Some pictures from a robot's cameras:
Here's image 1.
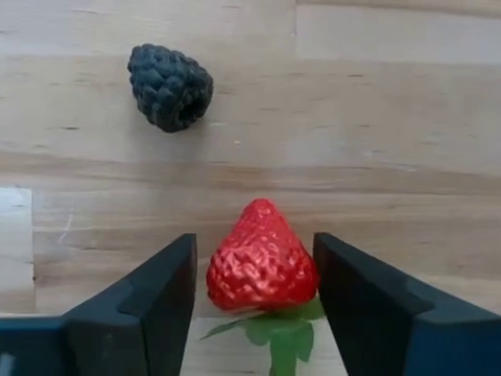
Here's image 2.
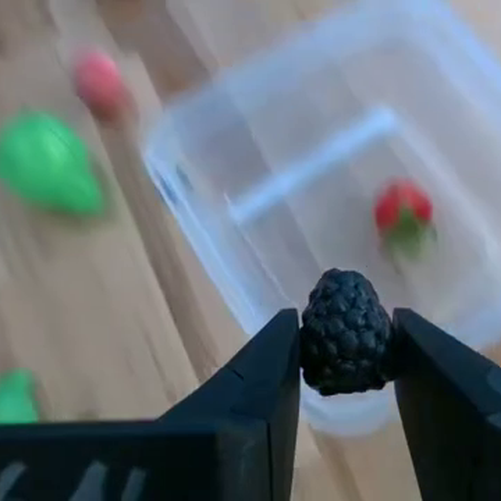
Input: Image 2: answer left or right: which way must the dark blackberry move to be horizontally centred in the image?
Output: left
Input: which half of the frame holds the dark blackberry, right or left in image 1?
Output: left
